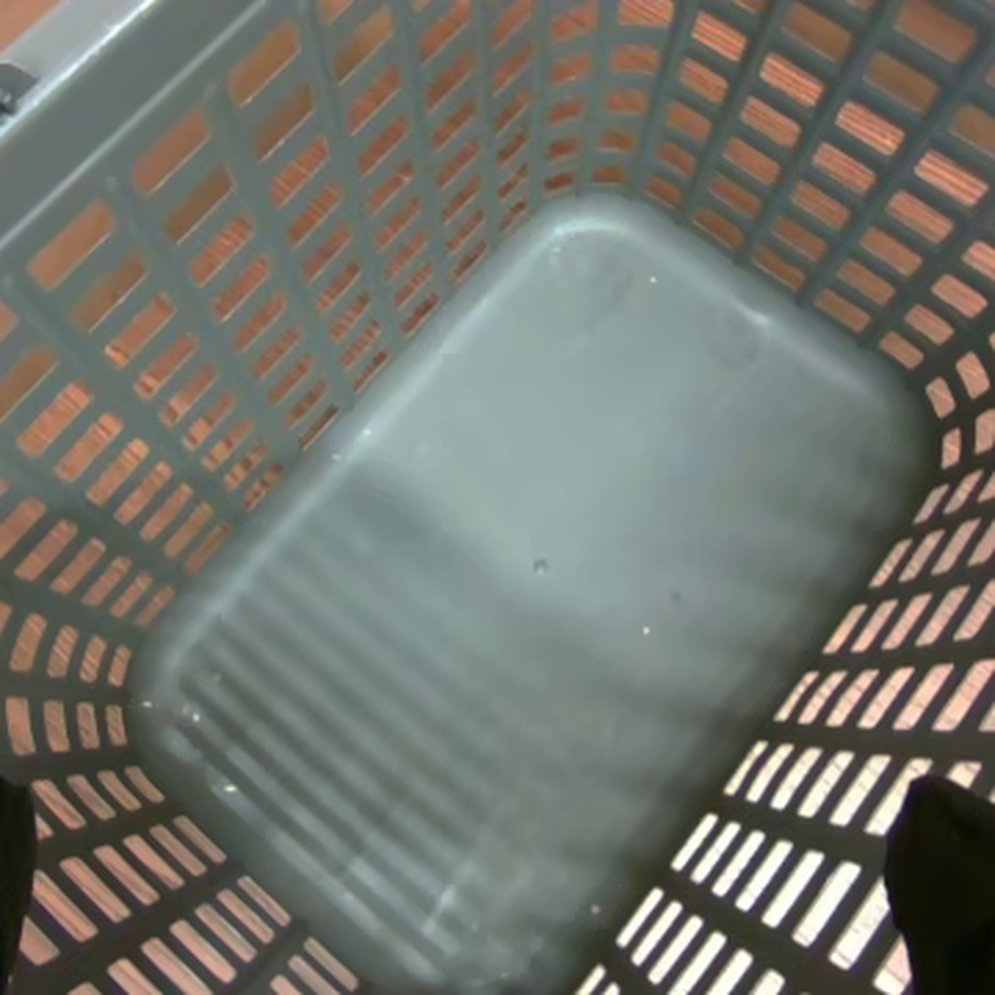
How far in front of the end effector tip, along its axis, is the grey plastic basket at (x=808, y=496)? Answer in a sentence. Only counting the approach direction, the grey plastic basket at (x=808, y=496) is forward of the fingertip plane by 12.2 inches.
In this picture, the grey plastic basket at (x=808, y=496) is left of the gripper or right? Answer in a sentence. To bring the tool in line with the grey plastic basket at (x=808, y=496), nudge it right.
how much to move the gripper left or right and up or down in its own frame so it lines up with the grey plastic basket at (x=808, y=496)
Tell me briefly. It's 6.7 inches to the right and 4.4 inches down.
